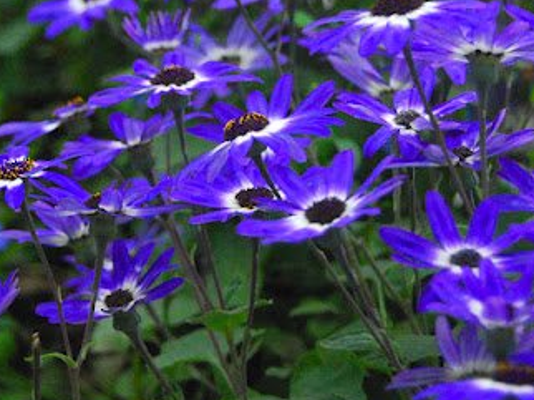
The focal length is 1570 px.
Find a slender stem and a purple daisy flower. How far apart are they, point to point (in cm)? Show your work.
Slender stem: at (436, 130), depth ≈ 44.4 cm
Purple daisy flower: at (383, 22), depth ≈ 46.9 cm
Gap across the image ≈ 3.3 cm
Depth gap = 46.9 - 44.4 = 2.5 cm
Straight-line distance = √(gap across the image² + depth gap²) = √(3.3² + 2.5²) = 4.1 cm
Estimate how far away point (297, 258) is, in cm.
63.6
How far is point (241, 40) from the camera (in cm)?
60.1
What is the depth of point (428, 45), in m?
0.47
